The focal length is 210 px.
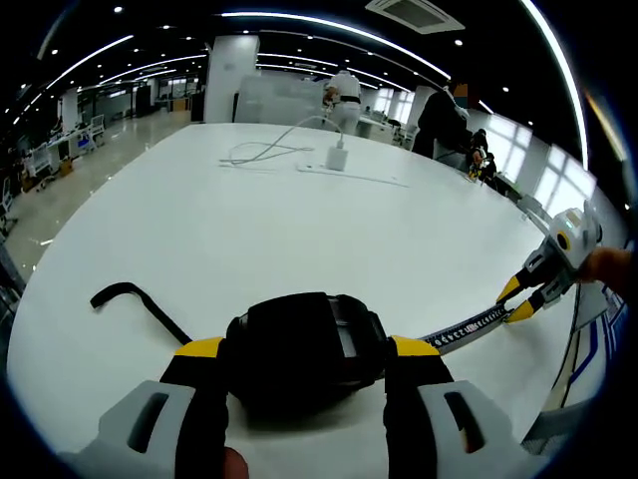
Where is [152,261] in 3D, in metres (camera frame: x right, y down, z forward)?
(-0.172, 0.021, 0.176)

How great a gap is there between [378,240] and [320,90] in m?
0.973

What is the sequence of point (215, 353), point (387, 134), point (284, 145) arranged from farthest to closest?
point (387, 134)
point (284, 145)
point (215, 353)

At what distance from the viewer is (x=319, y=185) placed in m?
0.387

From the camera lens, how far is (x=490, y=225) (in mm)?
480

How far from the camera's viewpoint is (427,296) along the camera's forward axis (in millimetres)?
214

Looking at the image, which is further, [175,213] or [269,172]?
[269,172]

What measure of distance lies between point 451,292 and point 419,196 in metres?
0.317

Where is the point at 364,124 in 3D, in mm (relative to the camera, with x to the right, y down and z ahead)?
(749, -1741, 2703)

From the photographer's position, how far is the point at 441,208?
1.474 ft

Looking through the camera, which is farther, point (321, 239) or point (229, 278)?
point (321, 239)

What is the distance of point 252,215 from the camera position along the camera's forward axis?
0.272 metres

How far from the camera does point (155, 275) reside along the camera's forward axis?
0.164m

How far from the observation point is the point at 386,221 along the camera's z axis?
1.081ft

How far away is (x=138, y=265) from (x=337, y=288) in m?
0.214

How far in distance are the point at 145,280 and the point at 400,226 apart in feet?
1.180

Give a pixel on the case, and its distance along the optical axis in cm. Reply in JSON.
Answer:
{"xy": [307, 344], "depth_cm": 7.5}

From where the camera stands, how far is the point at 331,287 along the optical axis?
0.203 meters
